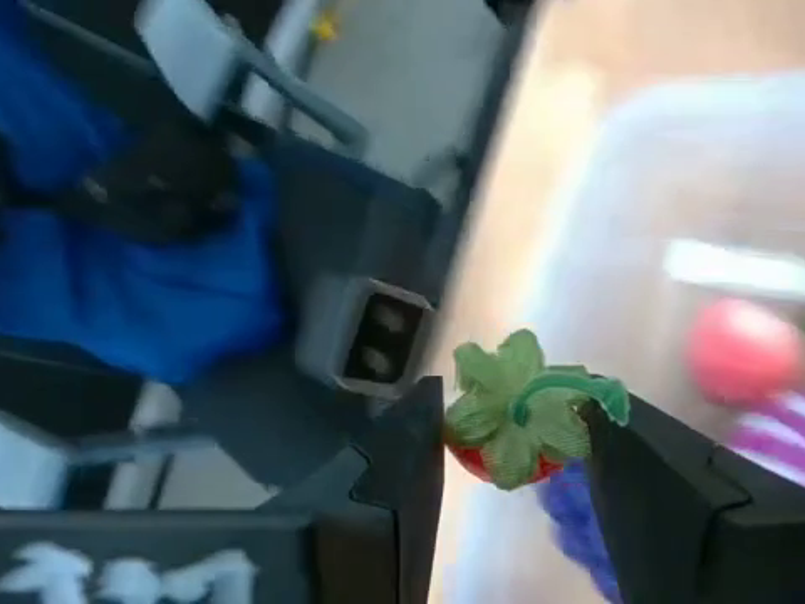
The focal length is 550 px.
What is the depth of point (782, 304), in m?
0.17
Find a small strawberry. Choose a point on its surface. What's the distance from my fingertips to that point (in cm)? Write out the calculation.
Where the fingertips would meet: pixel (512, 397), depth ≈ 10.9 cm
Small strawberry: pixel (514, 425), depth ≈ 9.7 cm
Ahead = object depth - fingertip depth = 9.7 - 10.9 = -1.2 cm
Right of the fingertips ≈ -0.1 cm
Down from the fingertips ≈ 0.3 cm
Distance = sqrt(ahead^2 + right^2 + down^2) = sqrt((-1.2)^2 + (-0.1)^2 + 0.3^2) = 1.2 cm
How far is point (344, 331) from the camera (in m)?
0.21
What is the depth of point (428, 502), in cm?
8.1
